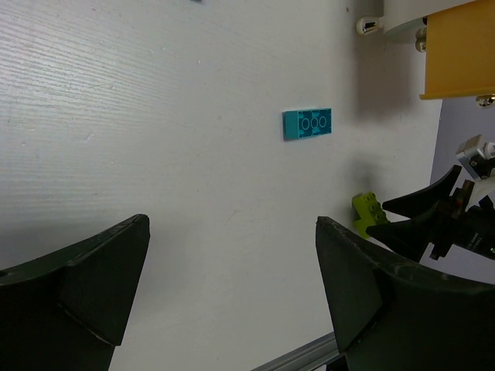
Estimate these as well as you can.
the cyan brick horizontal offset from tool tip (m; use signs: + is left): -0.081
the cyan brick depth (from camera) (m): 0.355
